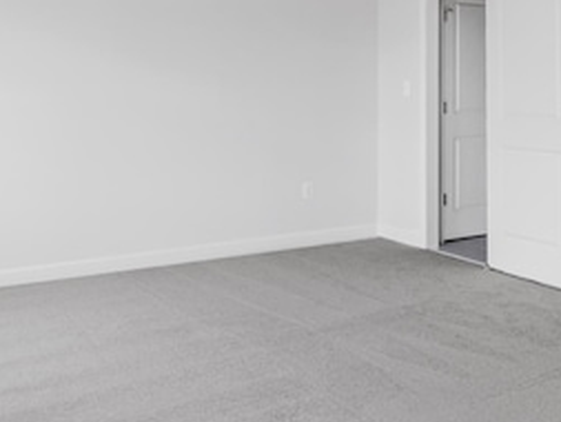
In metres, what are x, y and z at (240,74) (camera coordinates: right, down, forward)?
(-0.28, -1.01, 5.95)

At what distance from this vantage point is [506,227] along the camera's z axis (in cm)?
519

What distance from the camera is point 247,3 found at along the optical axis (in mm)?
5916

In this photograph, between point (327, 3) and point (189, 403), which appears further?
point (327, 3)

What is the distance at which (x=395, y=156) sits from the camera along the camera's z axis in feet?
21.0

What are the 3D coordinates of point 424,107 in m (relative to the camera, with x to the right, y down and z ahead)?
(1.11, -0.79, 6.05)

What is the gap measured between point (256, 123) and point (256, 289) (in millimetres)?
1520

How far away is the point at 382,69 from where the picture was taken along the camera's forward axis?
647 centimetres

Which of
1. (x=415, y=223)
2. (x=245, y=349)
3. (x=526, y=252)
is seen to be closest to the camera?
(x=245, y=349)

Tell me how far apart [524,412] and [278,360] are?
1.18 m

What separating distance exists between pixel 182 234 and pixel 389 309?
6.44 ft

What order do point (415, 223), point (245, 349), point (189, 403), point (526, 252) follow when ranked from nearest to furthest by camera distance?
point (189, 403) < point (245, 349) < point (526, 252) < point (415, 223)

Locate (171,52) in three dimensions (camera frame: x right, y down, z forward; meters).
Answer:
(-0.75, -1.11, 5.70)

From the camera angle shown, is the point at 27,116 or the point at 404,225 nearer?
the point at 27,116

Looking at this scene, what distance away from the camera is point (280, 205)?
622 cm

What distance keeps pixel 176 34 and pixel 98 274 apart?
1.74m

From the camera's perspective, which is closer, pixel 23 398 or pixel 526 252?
pixel 23 398

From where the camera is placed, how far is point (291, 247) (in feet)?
20.6

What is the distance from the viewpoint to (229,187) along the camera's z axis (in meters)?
6.01

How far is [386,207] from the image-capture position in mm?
6550

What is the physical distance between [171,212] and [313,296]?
4.84ft

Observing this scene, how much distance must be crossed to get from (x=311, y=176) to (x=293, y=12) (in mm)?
1273

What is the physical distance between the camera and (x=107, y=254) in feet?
18.6
